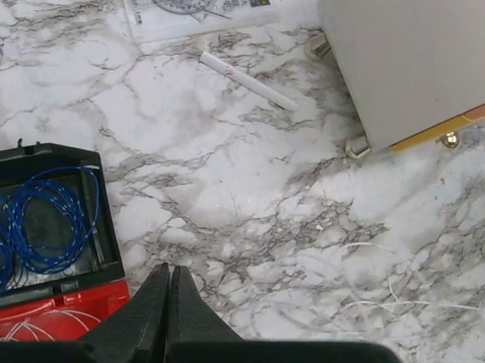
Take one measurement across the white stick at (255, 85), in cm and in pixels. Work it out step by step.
Real span ~ 12.3 cm
Opposite edges: (201, 55), (296, 109)
Apparent span = sqrt((296 - 201)**2 + (109 - 55)**2) = 109 px
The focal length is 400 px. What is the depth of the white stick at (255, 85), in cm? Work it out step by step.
Depth = focal length * real span / apparent span = 400 * 12.3 / 109 = 45.1 cm
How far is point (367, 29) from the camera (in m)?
0.342
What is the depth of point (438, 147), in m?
0.500
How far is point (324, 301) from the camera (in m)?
0.444
